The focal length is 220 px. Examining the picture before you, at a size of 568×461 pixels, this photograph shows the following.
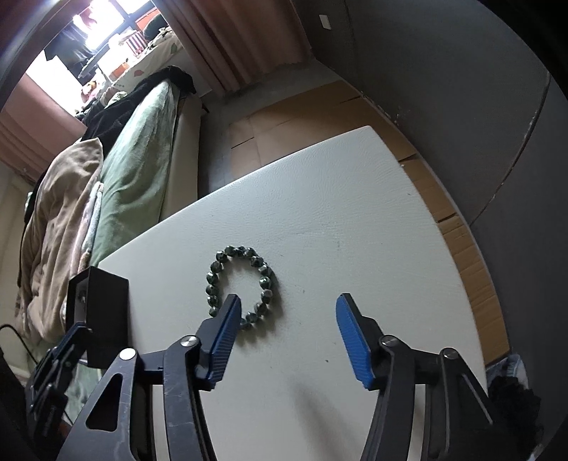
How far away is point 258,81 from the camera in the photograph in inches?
46.11

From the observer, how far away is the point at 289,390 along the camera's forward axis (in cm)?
12.6

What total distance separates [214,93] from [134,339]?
1.586 m

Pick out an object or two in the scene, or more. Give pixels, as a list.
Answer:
- box (101, 305)
- bracelet (241, 284)

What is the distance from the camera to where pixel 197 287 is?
0.183 m

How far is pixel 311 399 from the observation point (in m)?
0.118

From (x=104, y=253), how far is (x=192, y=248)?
0.282m

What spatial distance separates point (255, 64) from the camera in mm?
1035

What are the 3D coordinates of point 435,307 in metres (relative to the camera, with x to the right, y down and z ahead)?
(0.094, 0.040, 0.111)

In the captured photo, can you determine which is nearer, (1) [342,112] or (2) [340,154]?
(2) [340,154]

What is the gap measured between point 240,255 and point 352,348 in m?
0.119

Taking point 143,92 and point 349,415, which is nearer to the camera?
point 349,415

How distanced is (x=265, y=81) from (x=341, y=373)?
1.592 metres

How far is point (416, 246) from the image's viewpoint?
0.129 metres

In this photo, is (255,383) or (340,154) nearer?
(255,383)

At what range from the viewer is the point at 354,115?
790mm

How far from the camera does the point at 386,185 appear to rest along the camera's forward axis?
0.152 m

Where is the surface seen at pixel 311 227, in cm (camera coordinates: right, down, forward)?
(1.8, -1.2, 16.4)
